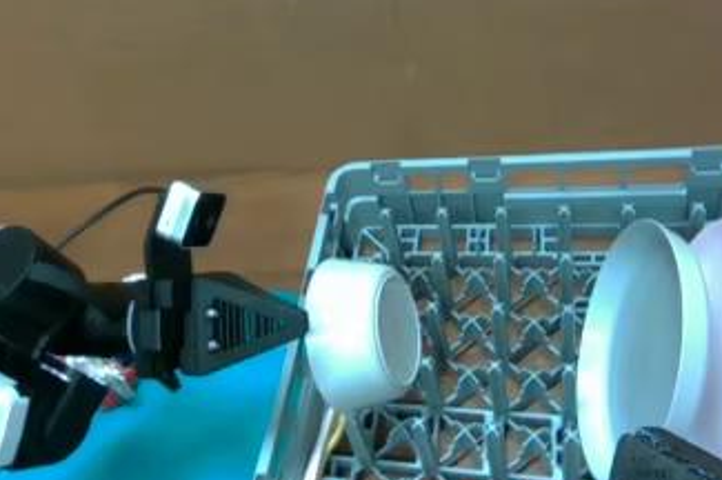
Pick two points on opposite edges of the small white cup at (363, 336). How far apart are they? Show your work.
Real size ≈ 10.2 cm
Edges: (363, 263), (363, 405)
Apparent size = 405 - 263 = 142 px
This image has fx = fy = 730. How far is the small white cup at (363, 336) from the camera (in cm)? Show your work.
Distance = focal length * real size / apparent size = 730 * 10.2 / 142 = 52.4 cm
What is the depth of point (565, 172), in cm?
66.2
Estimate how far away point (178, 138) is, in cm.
91.9
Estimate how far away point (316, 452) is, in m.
0.59
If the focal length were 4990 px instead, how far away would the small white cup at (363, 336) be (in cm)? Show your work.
Distance = focal length * real size / apparent size = 4990 * 10.2 / 142 = 358.4 cm
